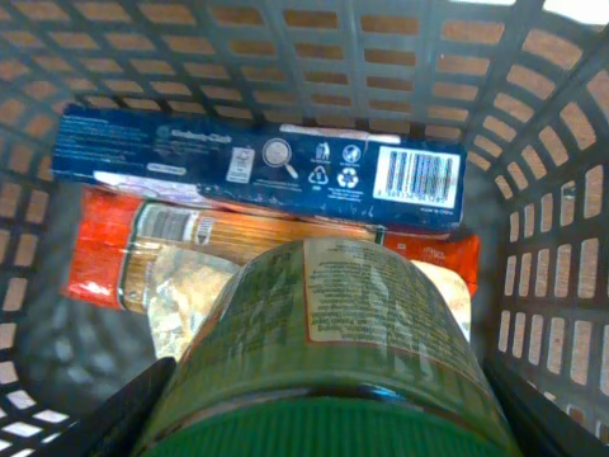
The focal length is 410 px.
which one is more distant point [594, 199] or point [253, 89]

point [253, 89]

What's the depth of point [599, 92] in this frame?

6.1 inches

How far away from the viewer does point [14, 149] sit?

12.4 inches

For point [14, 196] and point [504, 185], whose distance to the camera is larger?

point [14, 196]

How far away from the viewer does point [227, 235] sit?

11.6 inches

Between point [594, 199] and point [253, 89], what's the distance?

7.5 inches

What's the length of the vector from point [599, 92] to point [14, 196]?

14.7 inches

